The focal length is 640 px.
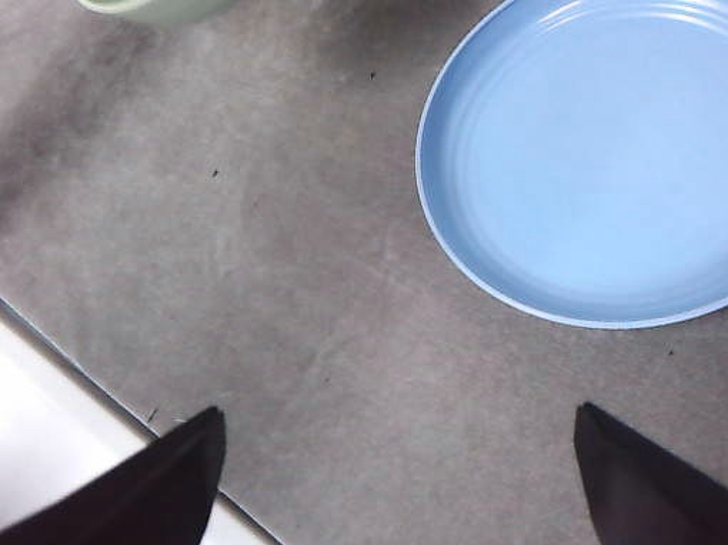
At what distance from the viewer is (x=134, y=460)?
0.333 feet

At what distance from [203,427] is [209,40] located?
1.387ft

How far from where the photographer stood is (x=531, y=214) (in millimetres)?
332

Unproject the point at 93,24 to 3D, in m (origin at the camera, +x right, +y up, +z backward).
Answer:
(-0.220, 0.202, -0.540)

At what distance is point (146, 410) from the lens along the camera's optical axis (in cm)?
39.6

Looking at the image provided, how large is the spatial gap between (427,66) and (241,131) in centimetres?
13.2

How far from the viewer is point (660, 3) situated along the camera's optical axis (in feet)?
1.11

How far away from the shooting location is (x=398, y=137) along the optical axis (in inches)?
15.10

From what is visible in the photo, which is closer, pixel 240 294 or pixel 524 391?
pixel 524 391

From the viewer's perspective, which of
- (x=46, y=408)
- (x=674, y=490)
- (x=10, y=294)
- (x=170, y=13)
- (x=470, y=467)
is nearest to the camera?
(x=674, y=490)

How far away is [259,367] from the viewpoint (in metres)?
0.37

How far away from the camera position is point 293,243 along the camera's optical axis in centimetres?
39.1

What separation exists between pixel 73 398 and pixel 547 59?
35.3cm

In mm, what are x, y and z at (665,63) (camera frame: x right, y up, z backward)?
(157, 109, -329)

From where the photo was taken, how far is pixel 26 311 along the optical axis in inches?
18.27

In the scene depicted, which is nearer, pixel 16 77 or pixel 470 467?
pixel 470 467

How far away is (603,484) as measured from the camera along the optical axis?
0.11 meters

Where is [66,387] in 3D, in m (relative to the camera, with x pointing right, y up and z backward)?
(-0.190, -0.074, -0.425)

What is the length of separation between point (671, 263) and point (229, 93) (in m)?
0.31

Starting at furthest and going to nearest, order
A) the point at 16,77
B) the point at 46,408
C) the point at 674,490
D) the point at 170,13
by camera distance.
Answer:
1. the point at 16,77
2. the point at 46,408
3. the point at 170,13
4. the point at 674,490

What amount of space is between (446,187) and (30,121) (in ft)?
1.21

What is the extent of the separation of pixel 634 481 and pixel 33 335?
1.476 feet
